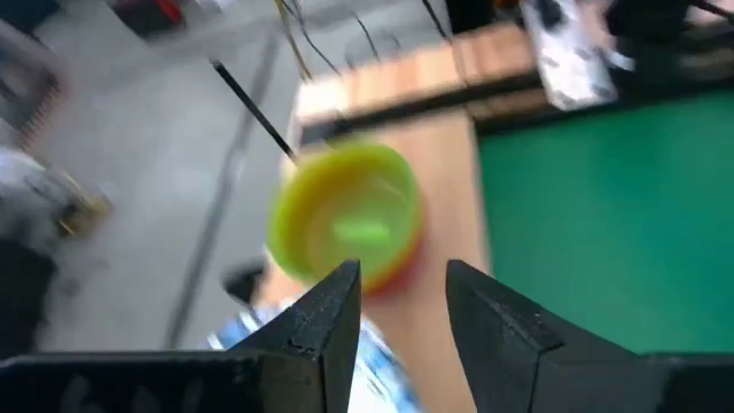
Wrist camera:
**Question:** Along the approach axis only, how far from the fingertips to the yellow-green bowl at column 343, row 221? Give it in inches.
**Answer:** About 7.4 in.

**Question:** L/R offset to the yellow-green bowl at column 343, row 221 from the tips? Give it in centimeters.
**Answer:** 3.3 cm left.

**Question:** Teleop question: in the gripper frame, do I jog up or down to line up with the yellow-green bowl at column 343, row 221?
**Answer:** Down.

